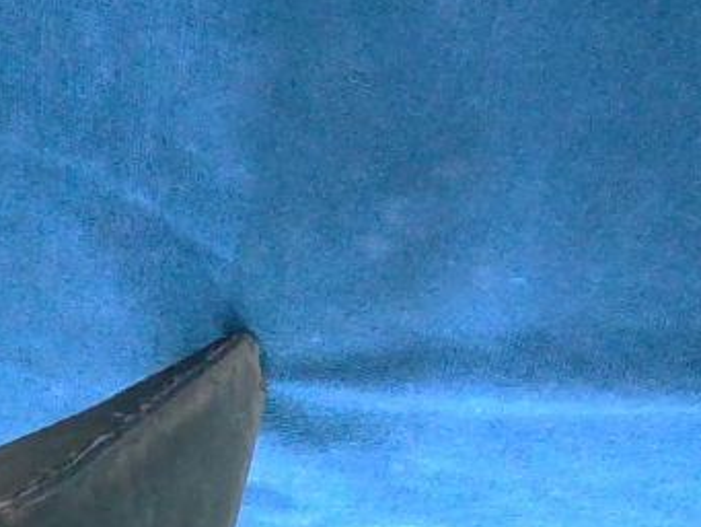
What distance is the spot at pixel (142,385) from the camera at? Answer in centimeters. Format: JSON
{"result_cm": 12.6}
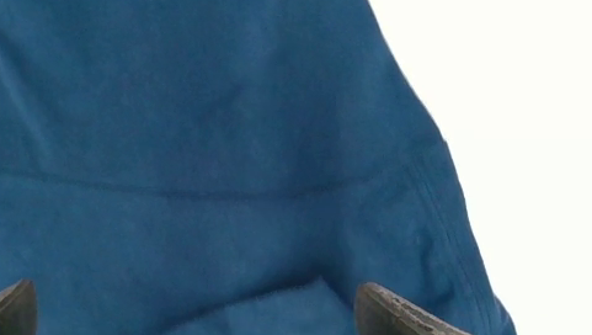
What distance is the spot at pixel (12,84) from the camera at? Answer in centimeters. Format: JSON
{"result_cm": 22.7}
